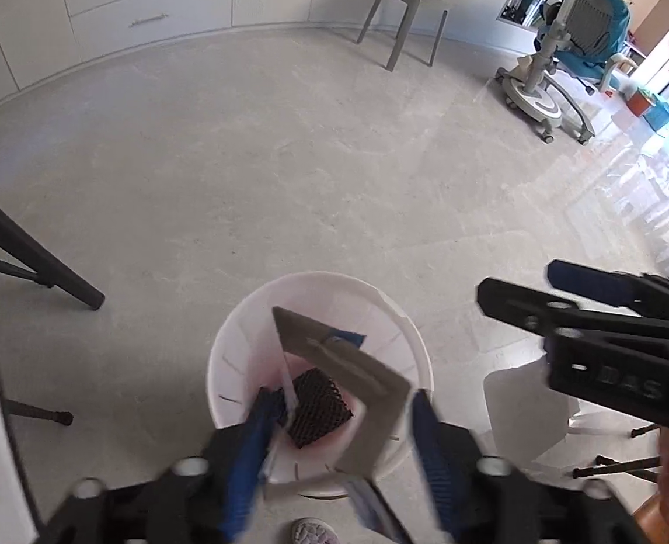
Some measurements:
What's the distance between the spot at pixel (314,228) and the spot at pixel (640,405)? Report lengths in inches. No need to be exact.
Roughly 41 in in a straight line.

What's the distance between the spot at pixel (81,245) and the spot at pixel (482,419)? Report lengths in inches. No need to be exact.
Roughly 53 in in a straight line.

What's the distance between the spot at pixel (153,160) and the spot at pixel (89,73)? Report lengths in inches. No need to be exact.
Roughly 34 in in a straight line.

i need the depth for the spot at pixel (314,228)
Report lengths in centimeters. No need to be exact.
Roughly 109 cm from the viewpoint.

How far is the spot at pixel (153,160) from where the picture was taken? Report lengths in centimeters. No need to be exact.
That's 111 cm.

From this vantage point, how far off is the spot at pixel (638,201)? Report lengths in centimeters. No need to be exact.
Its depth is about 169 cm.

